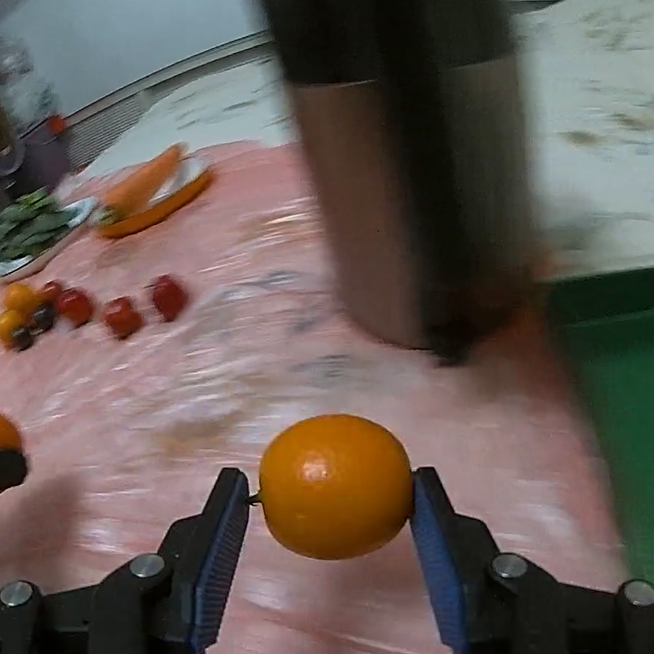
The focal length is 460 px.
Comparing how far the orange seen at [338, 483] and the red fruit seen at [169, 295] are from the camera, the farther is the red fruit.
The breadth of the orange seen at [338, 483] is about 4 cm.
